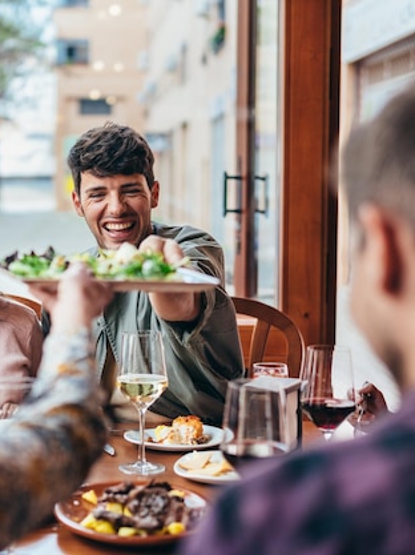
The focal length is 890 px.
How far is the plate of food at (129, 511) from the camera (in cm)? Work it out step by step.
Opposite edges: (54, 512), (204, 512)
Real span ≈ 22.7 cm
Span in the image = 204 − 54 = 150 px
Distance = focal length × real span ÷ span in the image = 890 × 22.7 ÷ 150 = 134.7 cm
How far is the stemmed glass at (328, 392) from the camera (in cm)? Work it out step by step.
Opposite edges: (327, 345), (327, 439)
Real span ≈ 17.1 cm
Span in the image = 439 − 345 = 94 px
Distance = focal length × real span ÷ span in the image = 890 × 17.1 ÷ 94 = 161.9 cm
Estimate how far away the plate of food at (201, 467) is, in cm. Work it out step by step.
Opposite edges: (173, 470), (232, 467)
Real span ≈ 11.0 cm
Span in the image = √((232 − 173)² + (470 − 467)²) = 59 px
Distance = focal length × real span ÷ span in the image = 890 × 11.0 ÷ 59 = 165.9 cm
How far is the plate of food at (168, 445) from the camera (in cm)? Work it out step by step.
Opposite edges: (125, 440), (222, 436)
Real span ≈ 20.2 cm
Span in the image = √((222 − 125)² + (440 − 436)²) = 97 px
Distance = focal length × real span ÷ span in the image = 890 × 20.2 ÷ 97 = 185.3 cm
